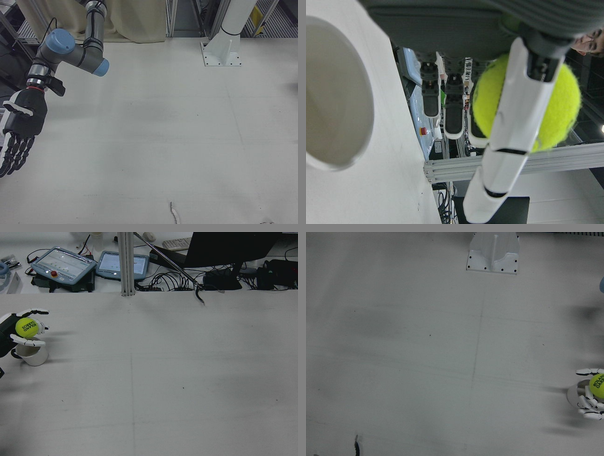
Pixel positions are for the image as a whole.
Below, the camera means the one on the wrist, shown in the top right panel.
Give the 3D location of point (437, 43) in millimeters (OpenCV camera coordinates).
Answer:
(-7, -27, 87)

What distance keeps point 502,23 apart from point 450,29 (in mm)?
19

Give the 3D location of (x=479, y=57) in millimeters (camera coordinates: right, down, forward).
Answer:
(10, -24, 96)

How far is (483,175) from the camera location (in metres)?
0.094

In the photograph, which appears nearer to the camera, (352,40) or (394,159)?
(352,40)

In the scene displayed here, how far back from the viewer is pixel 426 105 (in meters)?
0.193

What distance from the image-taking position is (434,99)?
0.190m

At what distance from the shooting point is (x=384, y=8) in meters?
0.073

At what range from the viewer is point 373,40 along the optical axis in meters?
0.403

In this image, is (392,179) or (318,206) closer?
(318,206)

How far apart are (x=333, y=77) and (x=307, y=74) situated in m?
0.018

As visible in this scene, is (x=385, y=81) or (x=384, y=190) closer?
(x=384, y=190)

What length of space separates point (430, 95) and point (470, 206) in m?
0.103

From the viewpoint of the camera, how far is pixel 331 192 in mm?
245

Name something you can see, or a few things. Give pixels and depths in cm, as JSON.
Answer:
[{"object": "ball", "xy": [556, 105], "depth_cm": 9.0}]

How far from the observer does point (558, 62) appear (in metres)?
0.069

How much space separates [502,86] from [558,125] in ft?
0.098

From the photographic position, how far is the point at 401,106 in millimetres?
508
